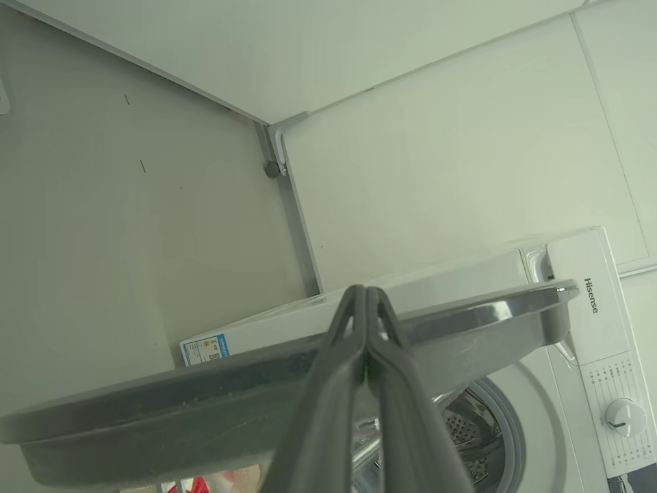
Which of point (583, 407) and point (497, 422) is at the front, depth-wise?
a. point (583, 407)
b. point (497, 422)
Answer:
a
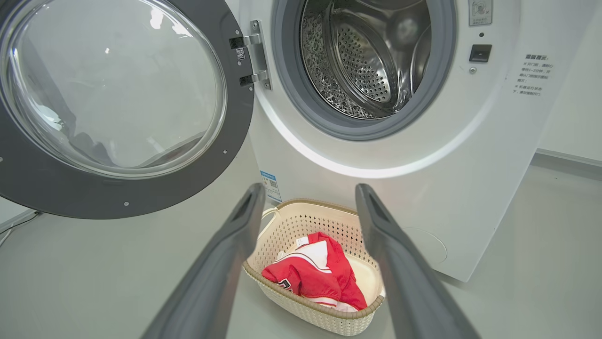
Which of point (367, 193) and point (550, 87) is at the front, depth-wise?
a. point (367, 193)
b. point (550, 87)
Answer:
a
